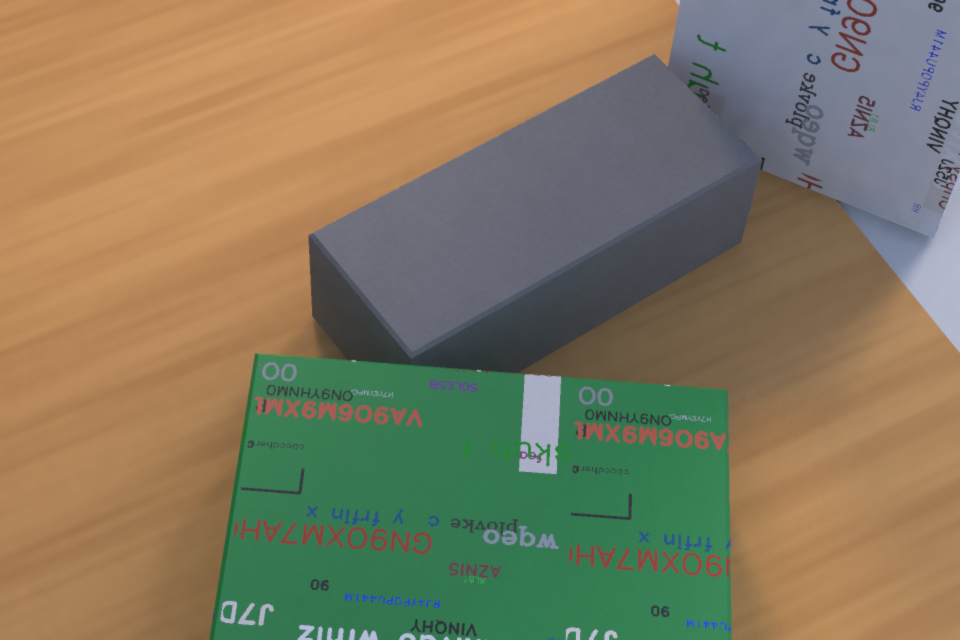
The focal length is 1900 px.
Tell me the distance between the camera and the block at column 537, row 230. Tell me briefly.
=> Depth: 13.7 inches.
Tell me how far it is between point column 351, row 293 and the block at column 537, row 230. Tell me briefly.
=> Somewhere around 1.4 inches.
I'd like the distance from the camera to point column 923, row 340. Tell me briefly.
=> That's 14.6 inches.
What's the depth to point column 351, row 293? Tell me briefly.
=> Depth: 13.4 inches.
